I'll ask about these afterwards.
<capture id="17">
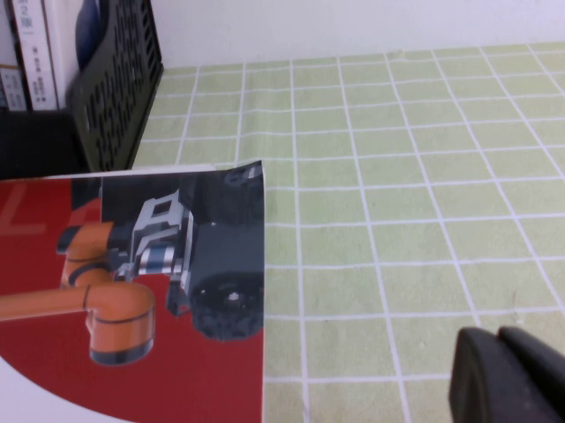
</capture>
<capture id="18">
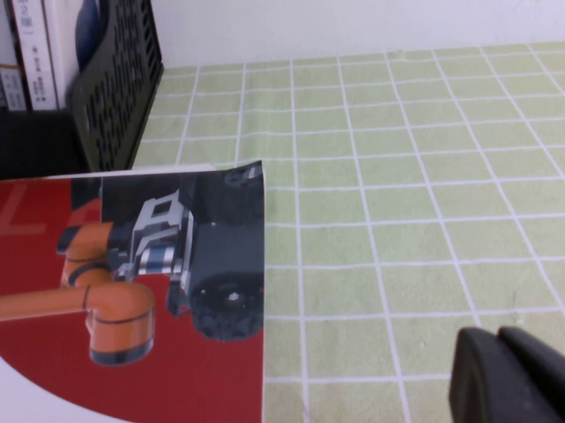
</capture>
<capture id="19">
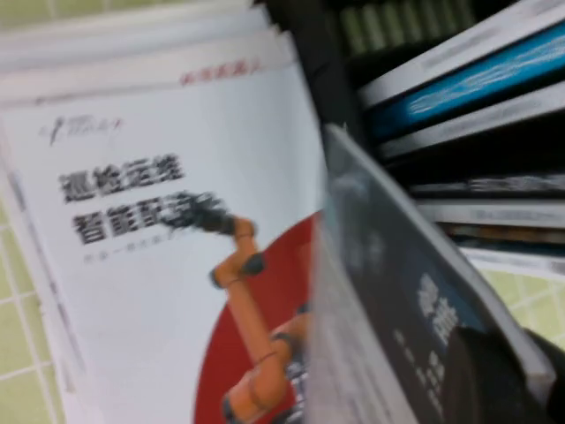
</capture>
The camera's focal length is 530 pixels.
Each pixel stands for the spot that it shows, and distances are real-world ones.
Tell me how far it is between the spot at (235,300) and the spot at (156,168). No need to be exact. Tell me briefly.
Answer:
Just about 11 centimeters.
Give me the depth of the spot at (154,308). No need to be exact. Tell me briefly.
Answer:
Somewhere near 36 centimeters.
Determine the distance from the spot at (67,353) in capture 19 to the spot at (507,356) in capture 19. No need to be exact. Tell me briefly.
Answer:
Close to 31 centimeters.
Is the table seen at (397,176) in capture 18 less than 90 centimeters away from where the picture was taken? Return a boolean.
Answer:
true
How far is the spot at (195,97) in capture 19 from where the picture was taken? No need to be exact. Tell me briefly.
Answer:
About 40 centimeters.
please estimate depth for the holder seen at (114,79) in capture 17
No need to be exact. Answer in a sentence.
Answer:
Its depth is about 38 centimeters.
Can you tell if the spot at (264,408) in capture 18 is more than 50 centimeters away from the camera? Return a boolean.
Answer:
false
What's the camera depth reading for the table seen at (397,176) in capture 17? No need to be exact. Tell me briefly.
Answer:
Around 40 centimeters.
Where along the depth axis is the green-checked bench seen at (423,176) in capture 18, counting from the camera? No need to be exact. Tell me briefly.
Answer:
About 40 centimeters from the camera.
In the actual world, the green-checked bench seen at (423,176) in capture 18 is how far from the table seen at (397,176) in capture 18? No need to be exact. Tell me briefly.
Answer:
About 2 centimeters.
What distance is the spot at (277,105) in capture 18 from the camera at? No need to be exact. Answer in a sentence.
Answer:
It's roughly 48 centimeters from the lens.
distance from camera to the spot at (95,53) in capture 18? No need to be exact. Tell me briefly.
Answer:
34 centimeters from the camera.
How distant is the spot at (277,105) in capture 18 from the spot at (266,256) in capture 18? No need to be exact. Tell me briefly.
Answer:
19 centimeters or so.
